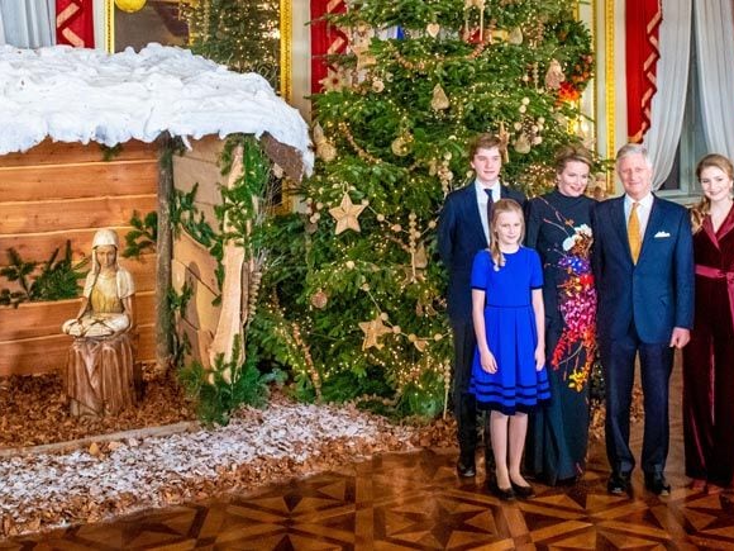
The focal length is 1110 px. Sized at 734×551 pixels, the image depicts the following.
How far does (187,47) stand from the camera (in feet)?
25.5

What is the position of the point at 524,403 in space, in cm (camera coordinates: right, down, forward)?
(68, 55, 476)

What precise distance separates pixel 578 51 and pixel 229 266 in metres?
4.28

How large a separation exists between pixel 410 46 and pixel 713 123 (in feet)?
19.2

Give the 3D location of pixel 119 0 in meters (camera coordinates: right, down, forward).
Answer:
(-1.61, -1.79, 7.22)

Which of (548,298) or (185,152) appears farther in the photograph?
(185,152)

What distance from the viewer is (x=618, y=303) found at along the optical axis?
475 cm

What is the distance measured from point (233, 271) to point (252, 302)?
347 millimetres

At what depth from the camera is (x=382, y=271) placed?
574 cm

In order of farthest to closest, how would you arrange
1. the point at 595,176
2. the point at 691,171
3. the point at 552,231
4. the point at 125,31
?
1. the point at 691,171
2. the point at 125,31
3. the point at 595,176
4. the point at 552,231

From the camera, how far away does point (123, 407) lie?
5972 millimetres

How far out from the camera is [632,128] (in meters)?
10.2

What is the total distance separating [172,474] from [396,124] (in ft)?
6.88

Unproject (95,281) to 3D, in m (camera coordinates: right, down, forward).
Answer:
(-1.45, 0.03, 5.91)

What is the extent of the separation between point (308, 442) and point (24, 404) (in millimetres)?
1653

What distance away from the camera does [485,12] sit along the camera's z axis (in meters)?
5.91

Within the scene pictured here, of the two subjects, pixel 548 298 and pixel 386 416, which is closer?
pixel 548 298

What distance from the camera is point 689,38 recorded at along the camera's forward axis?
412 inches

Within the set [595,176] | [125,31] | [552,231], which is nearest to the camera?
[552,231]

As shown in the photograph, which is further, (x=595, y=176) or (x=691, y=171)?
(x=691, y=171)

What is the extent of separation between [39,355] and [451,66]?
3.05 meters

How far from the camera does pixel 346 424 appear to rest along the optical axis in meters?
5.98

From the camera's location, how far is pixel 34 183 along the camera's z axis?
261 inches
